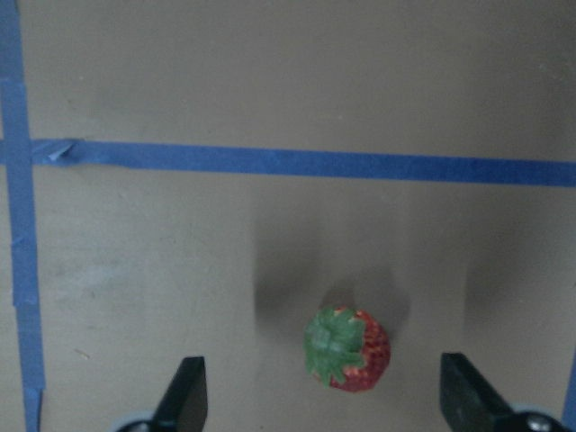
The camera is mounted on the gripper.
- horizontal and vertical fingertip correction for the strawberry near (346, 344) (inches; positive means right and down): (+0.3, -0.5)
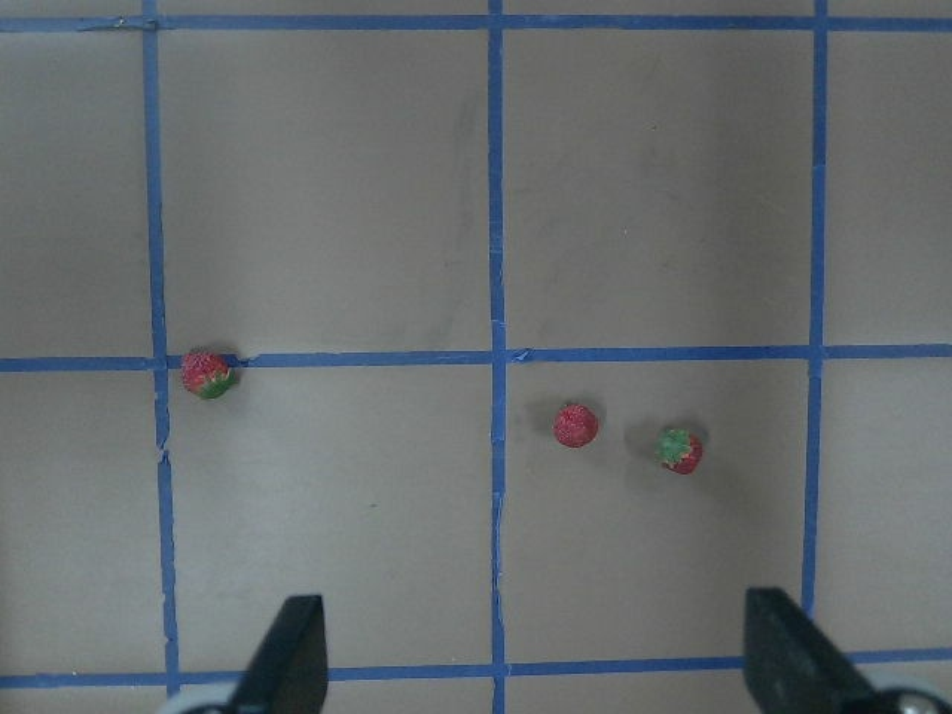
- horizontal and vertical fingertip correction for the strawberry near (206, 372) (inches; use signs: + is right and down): (-7.9, -0.6)
